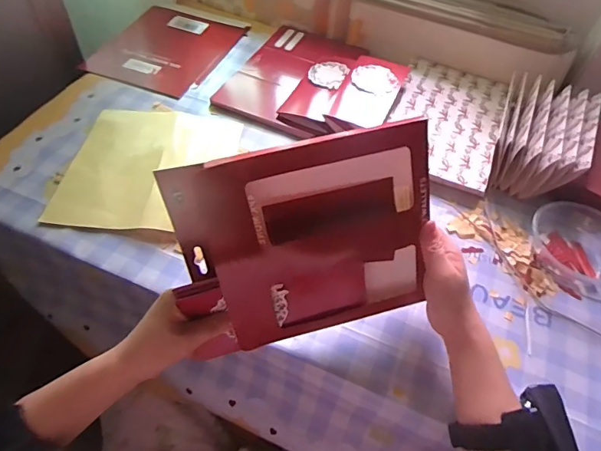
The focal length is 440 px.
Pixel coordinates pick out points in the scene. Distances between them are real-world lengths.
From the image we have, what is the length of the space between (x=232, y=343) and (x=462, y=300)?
22.3 centimetres

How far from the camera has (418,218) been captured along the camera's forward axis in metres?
0.41

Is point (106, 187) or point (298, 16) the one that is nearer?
point (106, 187)

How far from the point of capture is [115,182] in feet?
1.84

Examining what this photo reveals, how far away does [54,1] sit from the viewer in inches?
29.85

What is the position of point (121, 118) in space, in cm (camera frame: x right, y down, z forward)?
(-25.8, -15.5, 64.0)

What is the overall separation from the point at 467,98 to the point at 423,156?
387mm

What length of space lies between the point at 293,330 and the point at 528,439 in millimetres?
223

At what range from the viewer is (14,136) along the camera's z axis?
0.62 m

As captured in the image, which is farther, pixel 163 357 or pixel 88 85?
pixel 88 85

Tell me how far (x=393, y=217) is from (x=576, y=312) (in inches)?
10.42

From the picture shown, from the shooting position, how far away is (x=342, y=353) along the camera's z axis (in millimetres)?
456

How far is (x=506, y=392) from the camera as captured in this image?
1.264 ft

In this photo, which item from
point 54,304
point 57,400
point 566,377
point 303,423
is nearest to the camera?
point 57,400

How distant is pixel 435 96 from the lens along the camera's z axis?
70.4 centimetres

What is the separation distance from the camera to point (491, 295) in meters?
0.51

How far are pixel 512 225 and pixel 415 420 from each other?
0.29m

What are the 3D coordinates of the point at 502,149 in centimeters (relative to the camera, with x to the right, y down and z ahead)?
(27.8, -10.4, 60.0)

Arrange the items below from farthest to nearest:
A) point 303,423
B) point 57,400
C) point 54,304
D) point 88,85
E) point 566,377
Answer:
point 88,85 > point 54,304 > point 303,423 > point 566,377 > point 57,400

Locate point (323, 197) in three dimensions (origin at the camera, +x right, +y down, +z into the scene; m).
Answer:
(0.021, -0.026, 0.410)

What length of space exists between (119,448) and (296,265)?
0.39m

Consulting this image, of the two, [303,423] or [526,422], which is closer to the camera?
[526,422]

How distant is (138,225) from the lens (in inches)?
20.96
